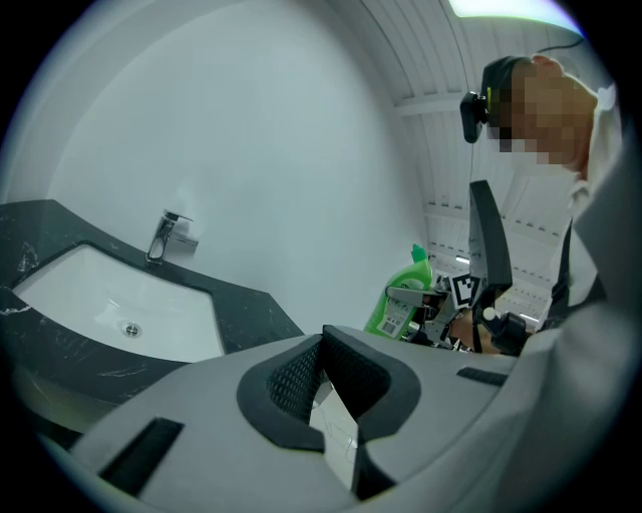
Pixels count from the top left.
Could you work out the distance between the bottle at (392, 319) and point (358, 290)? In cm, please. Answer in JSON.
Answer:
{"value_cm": 118.5}
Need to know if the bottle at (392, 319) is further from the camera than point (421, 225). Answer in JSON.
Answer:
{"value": false}
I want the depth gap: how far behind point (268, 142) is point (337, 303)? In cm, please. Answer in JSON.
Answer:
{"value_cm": 71.7}
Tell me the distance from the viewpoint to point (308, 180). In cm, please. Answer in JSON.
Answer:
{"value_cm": 73.3}
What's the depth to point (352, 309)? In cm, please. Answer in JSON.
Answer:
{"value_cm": 148.1}
